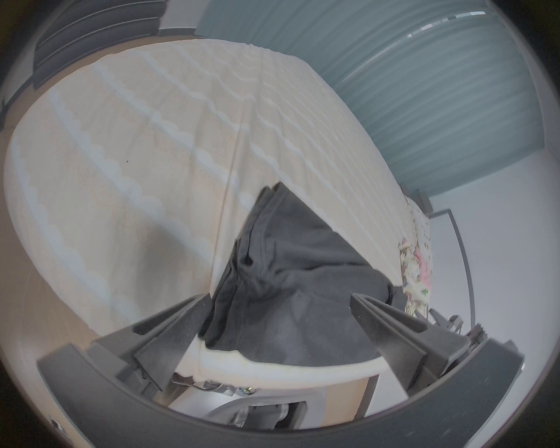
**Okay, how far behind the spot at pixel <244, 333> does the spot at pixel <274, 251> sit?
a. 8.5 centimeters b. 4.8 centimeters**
b. 4.8 centimeters

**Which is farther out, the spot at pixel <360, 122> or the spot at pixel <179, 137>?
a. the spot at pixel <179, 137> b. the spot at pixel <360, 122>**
b. the spot at pixel <360, 122>

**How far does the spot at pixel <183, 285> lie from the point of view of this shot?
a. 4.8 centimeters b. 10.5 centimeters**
b. 10.5 centimeters

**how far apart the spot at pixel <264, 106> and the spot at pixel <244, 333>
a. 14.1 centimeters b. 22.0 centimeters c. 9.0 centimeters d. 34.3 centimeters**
d. 34.3 centimeters

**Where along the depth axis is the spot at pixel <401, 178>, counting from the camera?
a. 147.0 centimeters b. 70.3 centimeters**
a. 147.0 centimeters

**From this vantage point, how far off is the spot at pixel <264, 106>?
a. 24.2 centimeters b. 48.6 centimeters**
a. 24.2 centimeters

